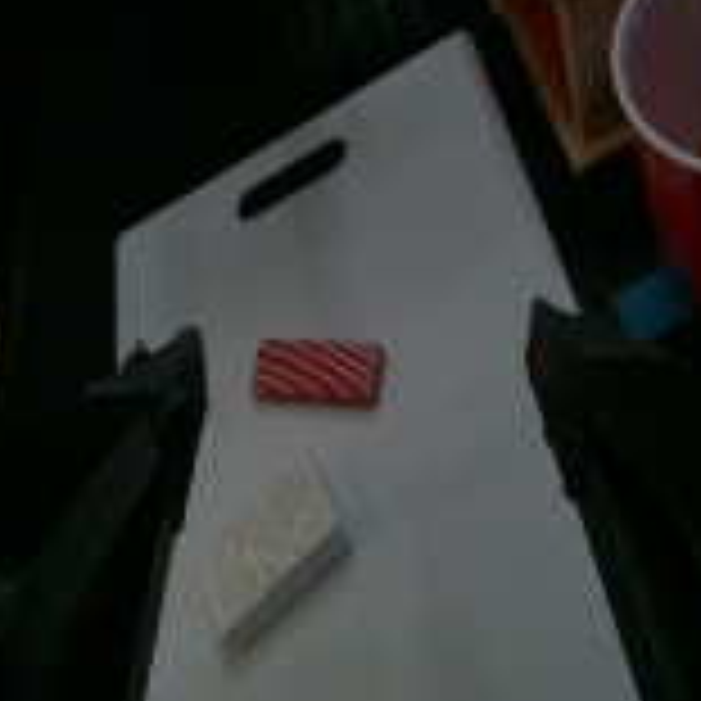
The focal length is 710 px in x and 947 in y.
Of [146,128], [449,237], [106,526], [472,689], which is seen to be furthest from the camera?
[146,128]

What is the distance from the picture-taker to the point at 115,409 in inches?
4.21

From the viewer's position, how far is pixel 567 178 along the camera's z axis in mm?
397

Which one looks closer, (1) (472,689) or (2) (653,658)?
(2) (653,658)

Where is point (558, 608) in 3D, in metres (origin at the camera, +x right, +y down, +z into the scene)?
(0.088, 0.082, 0.312)

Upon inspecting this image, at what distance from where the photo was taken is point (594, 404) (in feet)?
0.40

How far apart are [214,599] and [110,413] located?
0.27 meters

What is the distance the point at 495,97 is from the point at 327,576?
243 mm

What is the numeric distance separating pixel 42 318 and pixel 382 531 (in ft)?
1.04

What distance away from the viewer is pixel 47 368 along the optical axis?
50.8cm

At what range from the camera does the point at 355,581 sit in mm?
353

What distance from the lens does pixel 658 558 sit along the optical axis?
4.60 inches

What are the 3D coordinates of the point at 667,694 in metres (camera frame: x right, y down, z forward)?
(0.046, 0.037, 0.106)

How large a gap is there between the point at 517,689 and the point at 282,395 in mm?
169

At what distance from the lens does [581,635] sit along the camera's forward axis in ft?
1.00

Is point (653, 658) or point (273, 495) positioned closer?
point (653, 658)

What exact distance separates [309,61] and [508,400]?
0.27 metres

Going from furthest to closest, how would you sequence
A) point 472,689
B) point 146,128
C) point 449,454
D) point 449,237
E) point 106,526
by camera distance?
point 146,128, point 449,237, point 449,454, point 472,689, point 106,526

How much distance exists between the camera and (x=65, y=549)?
0.270ft

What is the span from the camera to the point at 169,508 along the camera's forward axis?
12.4 centimetres

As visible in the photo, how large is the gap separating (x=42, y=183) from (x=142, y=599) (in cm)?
57.4

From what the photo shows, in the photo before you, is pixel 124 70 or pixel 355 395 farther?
pixel 124 70

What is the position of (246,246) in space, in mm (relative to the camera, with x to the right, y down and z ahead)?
(-71, -53, 478)
